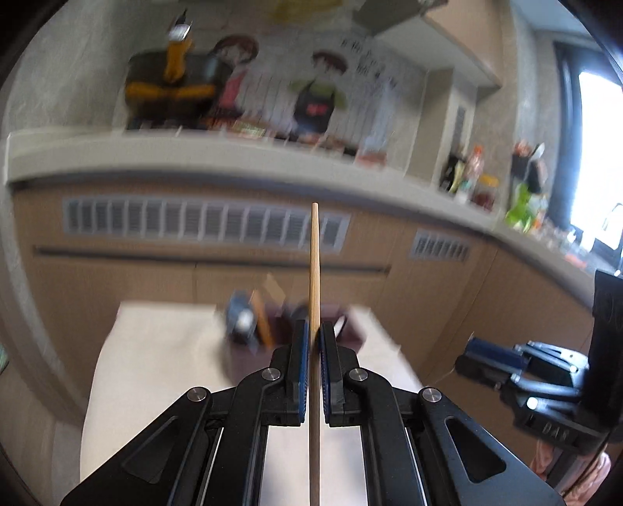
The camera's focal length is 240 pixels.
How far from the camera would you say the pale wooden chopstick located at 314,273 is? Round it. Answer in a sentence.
Measured from the camera, the pale wooden chopstick located at 314,273 is 15 cm away.
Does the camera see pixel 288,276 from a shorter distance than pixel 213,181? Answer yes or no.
No.
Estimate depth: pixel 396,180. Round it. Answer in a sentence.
Pixel 396,180 lies at roughly 43 cm from the camera.
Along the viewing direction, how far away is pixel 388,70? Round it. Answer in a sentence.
Relative to the camera, pixel 388,70 sits at a depth of 81 cm.
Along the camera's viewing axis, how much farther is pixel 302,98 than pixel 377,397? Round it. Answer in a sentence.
Along the optical axis, pixel 302,98 is offset behind pixel 377,397 by 72 cm.
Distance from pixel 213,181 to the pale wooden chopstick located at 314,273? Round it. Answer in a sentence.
In the real scene, the pale wooden chopstick located at 314,273 and pixel 213,181 are separated by 30 cm, point to point.
